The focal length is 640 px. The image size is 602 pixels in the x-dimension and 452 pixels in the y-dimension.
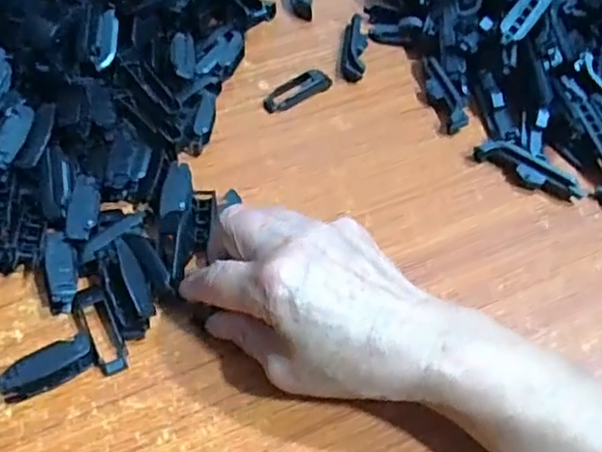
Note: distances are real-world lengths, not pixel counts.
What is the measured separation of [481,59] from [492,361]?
28.1 centimetres

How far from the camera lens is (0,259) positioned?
1.238ft

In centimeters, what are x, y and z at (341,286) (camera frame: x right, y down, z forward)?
(1.9, 2.9, 30.2)

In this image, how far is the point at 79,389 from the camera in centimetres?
34.3

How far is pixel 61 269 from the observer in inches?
14.67

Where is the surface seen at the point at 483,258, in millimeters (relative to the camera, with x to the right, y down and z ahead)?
(115, 21, 405)

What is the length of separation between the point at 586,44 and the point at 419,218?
21.0cm

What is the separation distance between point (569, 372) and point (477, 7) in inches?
11.96

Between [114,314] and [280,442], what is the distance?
0.377 feet

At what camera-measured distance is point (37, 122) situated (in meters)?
0.403

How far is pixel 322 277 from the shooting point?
301 millimetres

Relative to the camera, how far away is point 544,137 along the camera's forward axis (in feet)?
1.525

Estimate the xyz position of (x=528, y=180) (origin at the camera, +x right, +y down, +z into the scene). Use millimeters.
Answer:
(154, -31, 436)

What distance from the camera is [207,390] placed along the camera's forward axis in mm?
346

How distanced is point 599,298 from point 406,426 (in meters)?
0.147

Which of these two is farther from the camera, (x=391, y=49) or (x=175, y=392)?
(x=391, y=49)

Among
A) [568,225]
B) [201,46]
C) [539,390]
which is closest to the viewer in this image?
[539,390]

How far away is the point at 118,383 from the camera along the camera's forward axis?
346 millimetres

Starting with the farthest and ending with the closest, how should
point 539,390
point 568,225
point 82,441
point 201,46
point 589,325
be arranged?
point 201,46 > point 568,225 > point 589,325 > point 82,441 > point 539,390

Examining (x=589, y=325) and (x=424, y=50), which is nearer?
(x=589, y=325)

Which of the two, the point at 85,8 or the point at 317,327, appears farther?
the point at 85,8

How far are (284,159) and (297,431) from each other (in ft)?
0.631

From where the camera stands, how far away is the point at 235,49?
509 mm
